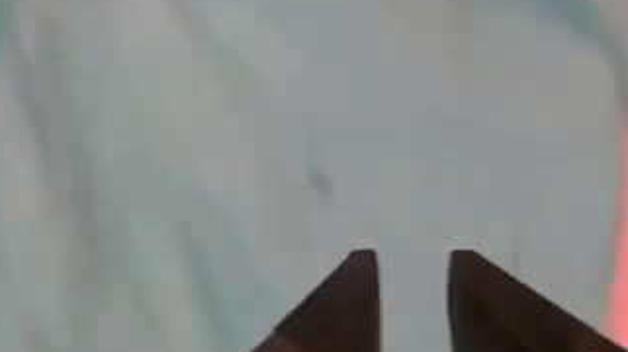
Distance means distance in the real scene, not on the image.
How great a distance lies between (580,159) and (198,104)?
0.504 ft

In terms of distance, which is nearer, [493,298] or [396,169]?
[493,298]

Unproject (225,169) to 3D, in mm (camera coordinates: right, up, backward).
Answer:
(-33, 3, -246)

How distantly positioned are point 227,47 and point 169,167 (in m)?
0.06

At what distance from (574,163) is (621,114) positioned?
0.105 ft

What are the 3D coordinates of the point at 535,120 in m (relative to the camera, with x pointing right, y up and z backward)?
(0.090, 0.023, -0.252)

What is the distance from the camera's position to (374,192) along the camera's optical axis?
24.1 centimetres

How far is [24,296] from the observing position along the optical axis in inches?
9.08

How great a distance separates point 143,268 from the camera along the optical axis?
23.2cm

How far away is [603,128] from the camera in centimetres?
25.0

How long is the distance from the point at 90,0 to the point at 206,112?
0.08 m

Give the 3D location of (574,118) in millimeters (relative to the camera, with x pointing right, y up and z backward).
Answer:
(106, 24, -252)

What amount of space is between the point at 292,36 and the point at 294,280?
0.343 feet

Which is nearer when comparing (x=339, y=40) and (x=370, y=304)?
(x=370, y=304)

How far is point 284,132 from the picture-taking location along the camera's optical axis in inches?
9.92

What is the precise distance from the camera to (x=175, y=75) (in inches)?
10.35

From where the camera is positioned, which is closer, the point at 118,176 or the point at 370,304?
the point at 370,304

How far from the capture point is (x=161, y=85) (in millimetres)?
261

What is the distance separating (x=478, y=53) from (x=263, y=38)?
0.09 meters

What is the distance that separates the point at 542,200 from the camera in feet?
0.78

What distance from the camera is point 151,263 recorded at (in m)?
0.23
